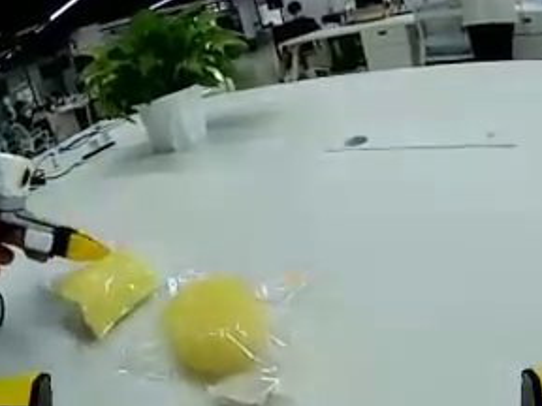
Looking through the camera, pixel <505, 218> is about 33.3 cm away.
From pixel <70, 21> to pixel <125, 46> it is 607.1 cm.
Seen from the camera, pixel <51, 211> lies at a depth of 77.2 cm.
The picture puts pixel <70, 21> at a depth of 536.5 cm.
Taking depth into account, pixel <362, 104> and pixel <51, 211> are 71.4 cm apart.
